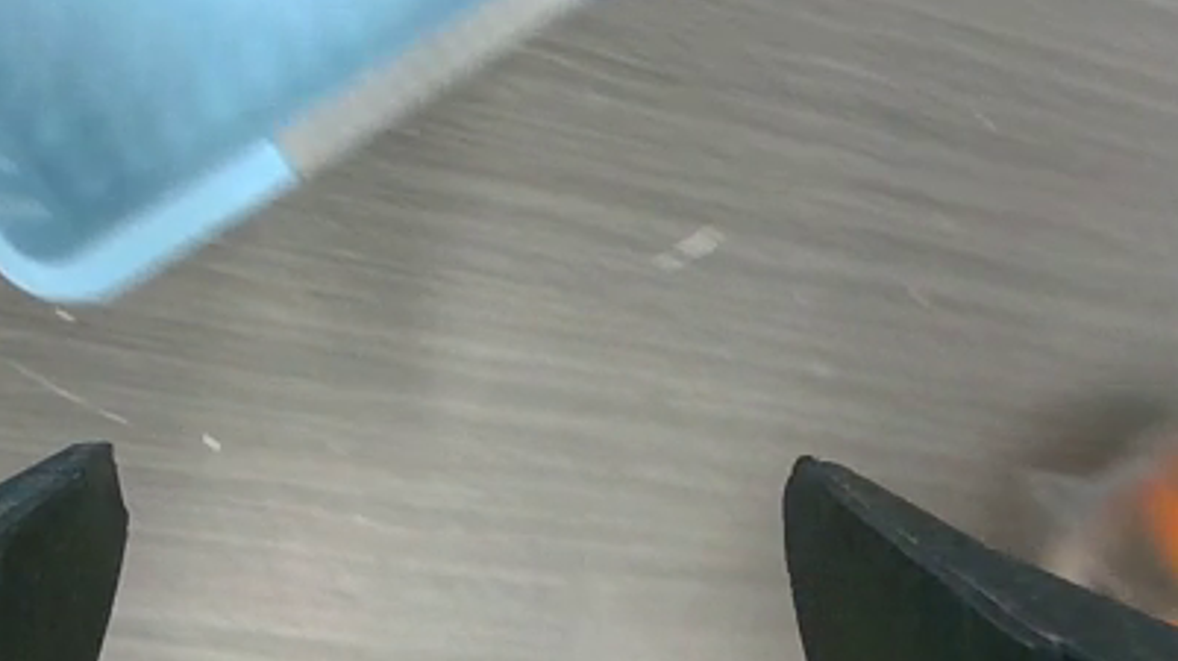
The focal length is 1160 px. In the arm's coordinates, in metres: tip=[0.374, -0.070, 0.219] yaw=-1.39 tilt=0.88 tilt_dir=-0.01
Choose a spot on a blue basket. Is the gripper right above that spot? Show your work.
Blue basket: pixel (409, 92)
Where the gripper would land: (309, 384)
Gap right in the image ≈ 0.014 m
Gap up in the image ≈ 0.071 m
Image right, in the arm's axes = (cos(yaw), sin(yaw)) = (cos(-1.39), sin(-1.39)) = (0.180, -0.984)
Image up, in the arm's axes = (-sin(yaw), cos(yaw)) = (0.984, 0.180)
Move = gap right * image right + gap up * image up = 0.014 * (0.180, -0.984) + 0.071 * (0.984, 0.180) = (0.072, -0.001) m
Target = tip + move = (0.374, -0.070) + (0.072, -0.001) = (0.446, -0.071) m
Length of the move = sqrt(0.072^2 + (-0.001)^2) = 0.072 m
Lined up (within 0.02 m)? 0.072 >= 0.02, so no
